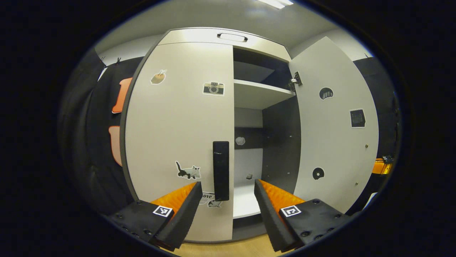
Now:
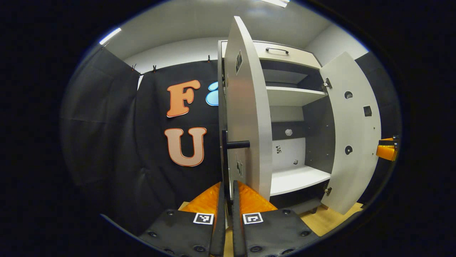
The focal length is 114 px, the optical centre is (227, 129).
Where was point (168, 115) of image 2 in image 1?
[113, 110]
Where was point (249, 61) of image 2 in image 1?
moved
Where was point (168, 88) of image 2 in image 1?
[120, 82]
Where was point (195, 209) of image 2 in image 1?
on the gripper
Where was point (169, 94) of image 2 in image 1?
[119, 88]
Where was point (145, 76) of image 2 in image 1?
[108, 68]
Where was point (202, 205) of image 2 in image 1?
on the gripper
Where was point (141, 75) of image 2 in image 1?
[105, 67]
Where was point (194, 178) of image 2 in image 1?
hidden
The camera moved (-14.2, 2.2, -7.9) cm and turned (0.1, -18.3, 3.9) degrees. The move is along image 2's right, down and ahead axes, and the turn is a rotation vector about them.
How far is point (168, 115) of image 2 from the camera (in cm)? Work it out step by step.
Match in image 1: (113, 110)
Lens distortion: too large to triangulate
Estimated depth ~ 75.9 cm
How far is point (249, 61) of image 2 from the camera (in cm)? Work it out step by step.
Match in image 1: it moved, so can't triangulate
Estimated depth ~ 11.9 cm
